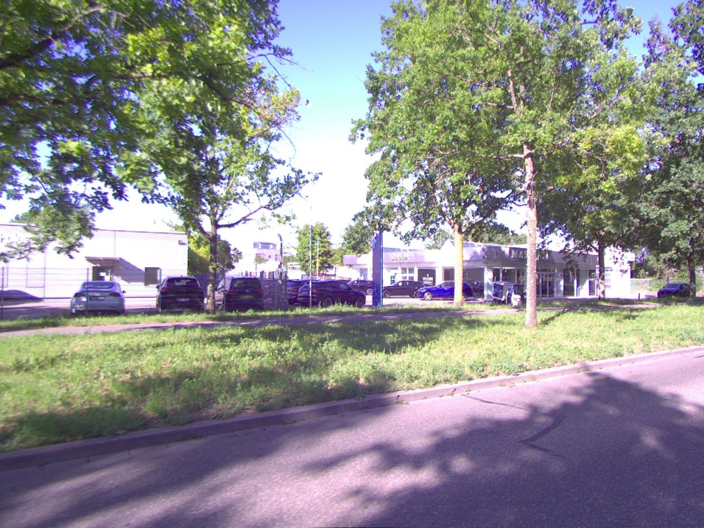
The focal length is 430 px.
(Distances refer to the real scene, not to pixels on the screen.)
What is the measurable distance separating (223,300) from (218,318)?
661 cm

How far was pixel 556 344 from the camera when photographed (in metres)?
8.48

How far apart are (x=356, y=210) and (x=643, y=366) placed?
602 inches

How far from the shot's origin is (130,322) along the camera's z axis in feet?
38.3

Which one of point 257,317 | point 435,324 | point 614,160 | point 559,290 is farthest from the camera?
point 559,290

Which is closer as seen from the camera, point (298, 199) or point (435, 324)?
point (435, 324)

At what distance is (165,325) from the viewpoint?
1073 cm

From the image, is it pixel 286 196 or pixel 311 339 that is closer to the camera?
pixel 311 339

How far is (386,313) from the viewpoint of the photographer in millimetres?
14817

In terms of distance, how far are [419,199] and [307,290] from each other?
7.10m

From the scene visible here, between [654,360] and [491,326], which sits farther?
[491,326]

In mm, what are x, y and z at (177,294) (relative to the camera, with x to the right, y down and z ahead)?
(-7331, 1228, 18400)

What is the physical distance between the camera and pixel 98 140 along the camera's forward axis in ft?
15.8

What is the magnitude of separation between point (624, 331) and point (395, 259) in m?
37.5

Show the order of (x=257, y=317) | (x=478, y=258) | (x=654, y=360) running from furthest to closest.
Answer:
(x=478, y=258)
(x=257, y=317)
(x=654, y=360)

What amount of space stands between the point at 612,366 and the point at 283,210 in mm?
12031

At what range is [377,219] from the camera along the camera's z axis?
21.4 meters

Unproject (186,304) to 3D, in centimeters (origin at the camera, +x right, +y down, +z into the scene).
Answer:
(-695, 165, 1836)

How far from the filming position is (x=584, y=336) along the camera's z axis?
976 centimetres

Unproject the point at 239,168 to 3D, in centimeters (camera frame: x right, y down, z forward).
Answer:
(-384, -314, 1494)

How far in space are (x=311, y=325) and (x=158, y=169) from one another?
7.22 meters

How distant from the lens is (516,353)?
7.55 metres

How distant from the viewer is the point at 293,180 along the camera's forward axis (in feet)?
62.0
